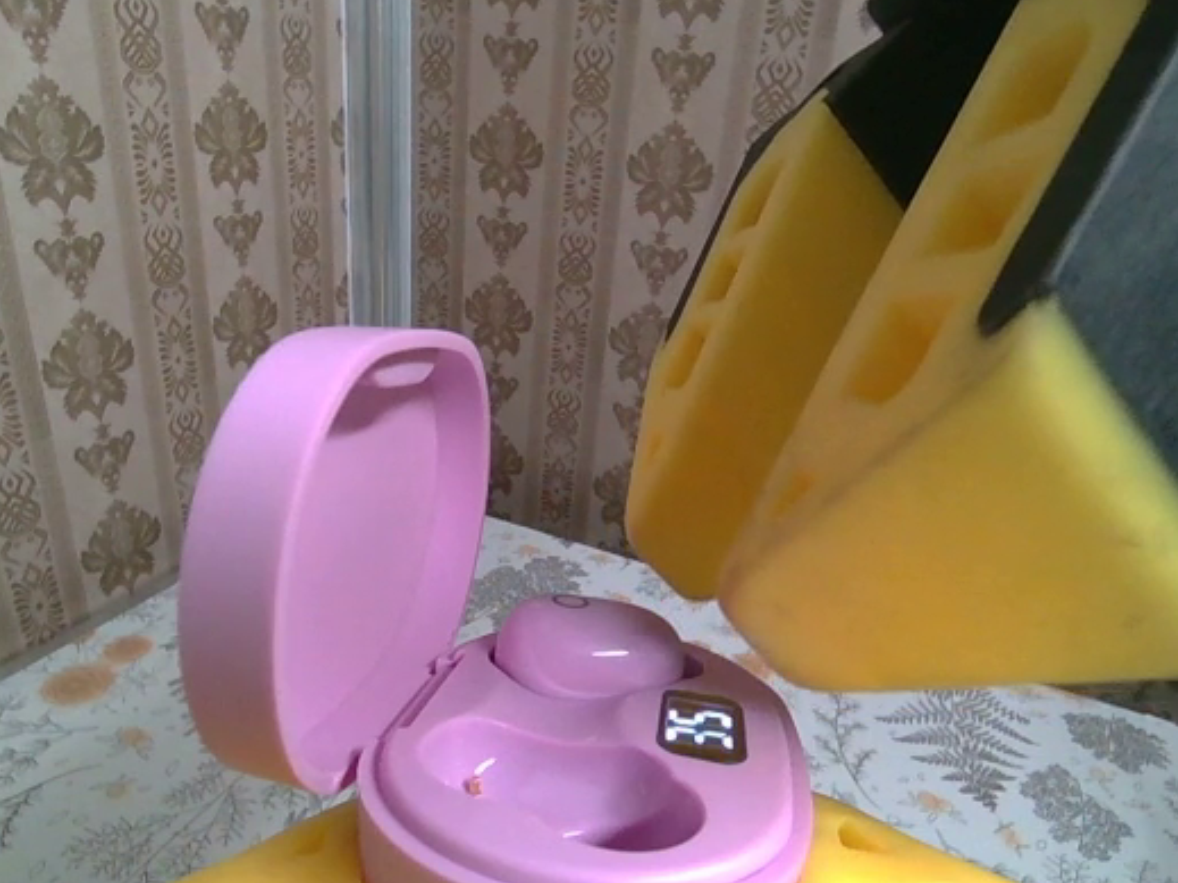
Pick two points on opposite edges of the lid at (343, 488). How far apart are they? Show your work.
Real size ≈ 3.6 cm
Opposite edges: (279, 778), (378, 331)
Size in the image = √((378 − 279)² + (778 − 331)²) = 458 px
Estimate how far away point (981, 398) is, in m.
0.059
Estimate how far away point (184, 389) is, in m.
0.658
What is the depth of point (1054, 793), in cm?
51.8
